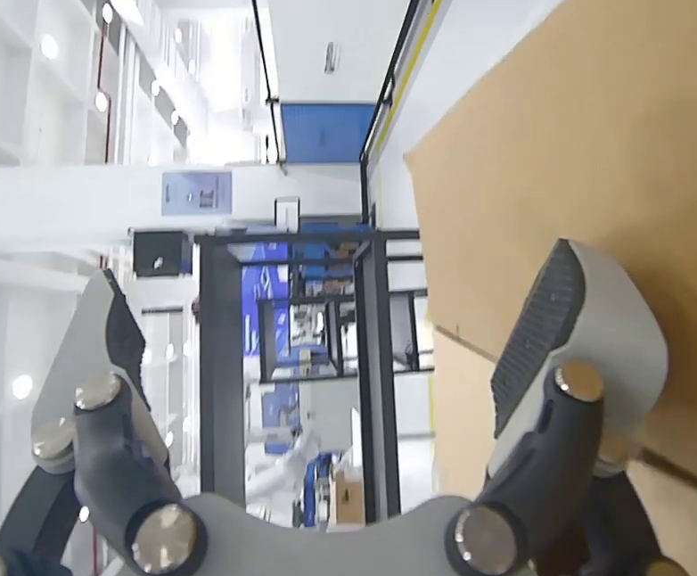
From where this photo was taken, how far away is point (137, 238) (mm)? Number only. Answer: 3740
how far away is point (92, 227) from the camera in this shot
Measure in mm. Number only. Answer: 3696
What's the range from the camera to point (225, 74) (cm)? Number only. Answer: 486.8
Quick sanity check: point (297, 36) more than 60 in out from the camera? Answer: yes
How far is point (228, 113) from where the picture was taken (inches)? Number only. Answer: 194.1
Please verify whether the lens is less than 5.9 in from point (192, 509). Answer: yes
